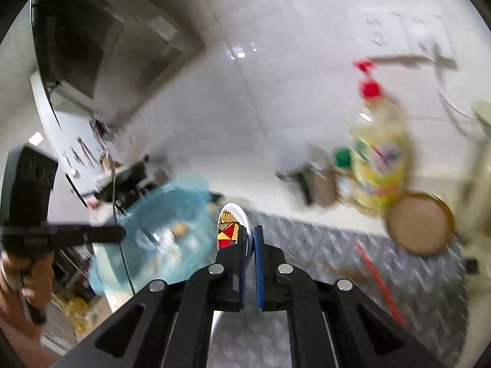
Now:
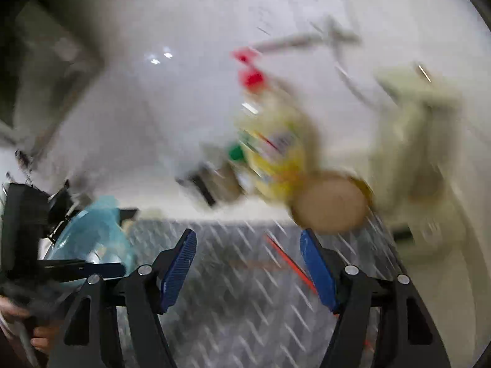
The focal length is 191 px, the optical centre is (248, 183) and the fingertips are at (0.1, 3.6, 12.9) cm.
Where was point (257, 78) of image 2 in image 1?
[375, 90]
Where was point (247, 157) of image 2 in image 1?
[354, 164]
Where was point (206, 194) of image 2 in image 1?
[306, 193]
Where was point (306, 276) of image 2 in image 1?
[385, 290]
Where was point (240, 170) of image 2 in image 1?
[342, 176]
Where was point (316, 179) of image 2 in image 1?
[410, 198]
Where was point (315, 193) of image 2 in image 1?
[407, 211]
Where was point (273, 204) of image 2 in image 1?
[368, 215]
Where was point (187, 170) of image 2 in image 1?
[291, 166]
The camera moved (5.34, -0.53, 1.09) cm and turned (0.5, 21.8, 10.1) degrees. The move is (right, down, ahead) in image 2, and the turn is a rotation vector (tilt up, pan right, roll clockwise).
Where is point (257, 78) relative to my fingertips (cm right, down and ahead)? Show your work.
In image 1: (375, 90)
Lens distortion: too large to triangulate
Depth ≈ 23.9 cm
Right of the camera ≈ 1.3 cm
Down from the camera ≈ -14.6 cm
From the fingertips = (right, down, depth) - fingertips = (1.3, -14.6, 23.9) - (0.1, 3.6, 12.9) = (1.2, -18.2, 11.0) cm
Would closing now pinch that exact spot? no
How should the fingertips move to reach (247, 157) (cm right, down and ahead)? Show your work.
In image 1: (354, 164)
Lens distortion: too large to triangulate
Depth ≈ 31.4 cm
Right of the camera = (x - centre x) * depth / focal length = (247 - 248) * 31.4 / 191 = -0.2 cm
Down from the camera = (y - centre y) * depth / focal length = (157 - 183) * 31.4 / 191 = -4.3 cm
From the fingertips = (right, down, depth) - fingertips = (-0.2, -4.3, 31.4) - (0.1, 3.6, 12.9) = (-0.3, -7.9, 18.5) cm
Would closing now pinch that exact spot? no
